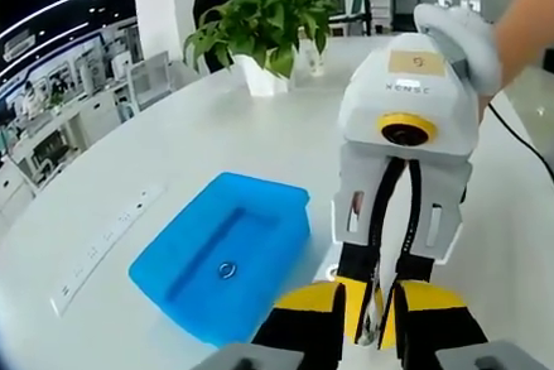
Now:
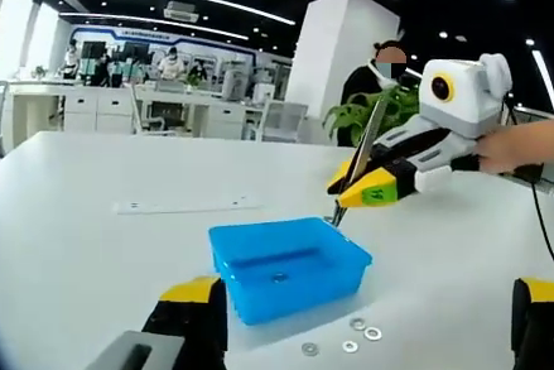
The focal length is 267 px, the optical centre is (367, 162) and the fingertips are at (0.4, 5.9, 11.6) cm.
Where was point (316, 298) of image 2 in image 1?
[279, 270]
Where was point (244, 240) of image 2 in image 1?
[167, 253]
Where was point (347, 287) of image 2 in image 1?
[299, 235]
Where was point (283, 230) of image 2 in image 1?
[198, 210]
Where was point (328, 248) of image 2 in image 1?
[254, 203]
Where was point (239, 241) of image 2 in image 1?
[164, 259]
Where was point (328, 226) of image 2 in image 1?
[239, 175]
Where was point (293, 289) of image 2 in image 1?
[251, 276]
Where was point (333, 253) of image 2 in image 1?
[264, 206]
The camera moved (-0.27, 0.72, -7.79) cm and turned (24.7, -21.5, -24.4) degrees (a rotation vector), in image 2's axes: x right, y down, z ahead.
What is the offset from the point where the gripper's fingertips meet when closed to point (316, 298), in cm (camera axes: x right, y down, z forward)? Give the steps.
In image 1: (279, 270)
Lens distortion: too large to triangulate
Depth ≈ 25.8 cm
Right of the camera ≈ -5.5 cm
Down from the camera ≈ 14.8 cm
From the fingertips = (right, down, depth) - fingertips = (-5.5, 14.8, 25.8) - (0.4, 5.9, 11.6) = (-5.9, 8.9, 14.2) cm
Between the fingers? no
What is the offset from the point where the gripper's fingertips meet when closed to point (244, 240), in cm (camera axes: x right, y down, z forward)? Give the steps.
In image 1: (167, 253)
Lens distortion: too large to triangulate
Depth ≈ 30.0 cm
Right of the camera ≈ -15.5 cm
Down from the camera ≈ 9.9 cm
From the fingertips = (right, down, depth) - fingertips = (-15.5, 9.9, 30.0) - (0.4, 5.9, 11.6) = (-15.9, 4.0, 18.4) cm
Between the fingers? no
